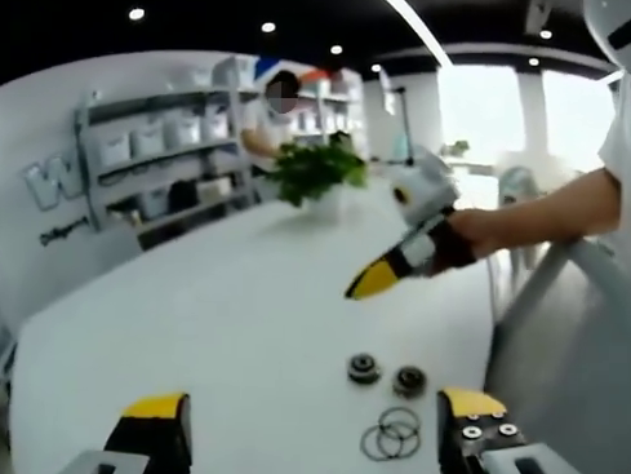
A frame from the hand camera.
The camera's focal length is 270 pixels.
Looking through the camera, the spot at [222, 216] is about 107.4 inches away.
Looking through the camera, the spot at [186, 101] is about 87.5 inches away.
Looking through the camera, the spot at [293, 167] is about 36.2 inches away.
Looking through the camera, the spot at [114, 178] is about 79.9 inches away.
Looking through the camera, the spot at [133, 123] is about 81.1 inches away.
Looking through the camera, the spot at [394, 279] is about 10.9 inches away.
